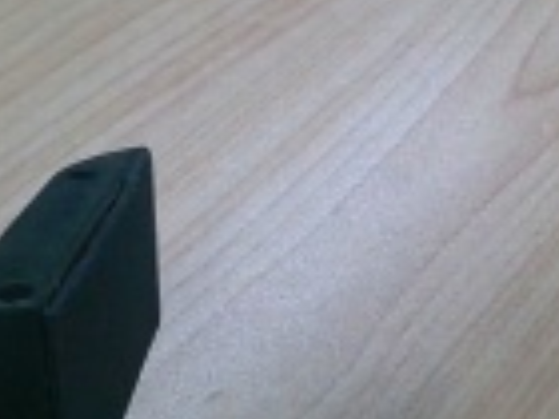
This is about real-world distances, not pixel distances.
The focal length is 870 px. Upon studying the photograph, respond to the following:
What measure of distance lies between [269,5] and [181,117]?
3.6 cm

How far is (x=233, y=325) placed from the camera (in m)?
0.14

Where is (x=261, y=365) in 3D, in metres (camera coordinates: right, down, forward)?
(-0.003, 0.024, 0.137)

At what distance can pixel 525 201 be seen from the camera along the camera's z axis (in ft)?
0.51

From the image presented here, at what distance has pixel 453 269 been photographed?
0.15 metres

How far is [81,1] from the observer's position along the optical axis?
18.9cm

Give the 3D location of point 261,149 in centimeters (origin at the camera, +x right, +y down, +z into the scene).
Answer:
(-0.3, -1.1, 16.3)

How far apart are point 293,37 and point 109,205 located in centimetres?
10.1

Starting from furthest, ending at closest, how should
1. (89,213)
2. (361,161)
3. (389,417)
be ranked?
(361,161)
(389,417)
(89,213)

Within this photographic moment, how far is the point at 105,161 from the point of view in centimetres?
9.7

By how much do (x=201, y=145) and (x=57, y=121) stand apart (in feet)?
0.10

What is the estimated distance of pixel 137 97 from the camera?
0.563ft

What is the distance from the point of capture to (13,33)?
0.18m

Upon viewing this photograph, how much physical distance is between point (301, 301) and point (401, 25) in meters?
0.07

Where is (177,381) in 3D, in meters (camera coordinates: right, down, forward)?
(-0.016, 0.026, 0.136)

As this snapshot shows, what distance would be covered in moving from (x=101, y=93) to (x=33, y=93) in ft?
0.04

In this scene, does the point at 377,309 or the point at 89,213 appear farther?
the point at 377,309

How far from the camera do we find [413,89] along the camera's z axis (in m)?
0.17

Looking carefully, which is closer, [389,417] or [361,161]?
[389,417]

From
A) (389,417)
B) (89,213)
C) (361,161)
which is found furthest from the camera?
(361,161)

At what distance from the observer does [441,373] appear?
0.14 m

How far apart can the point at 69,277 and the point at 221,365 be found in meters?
0.07
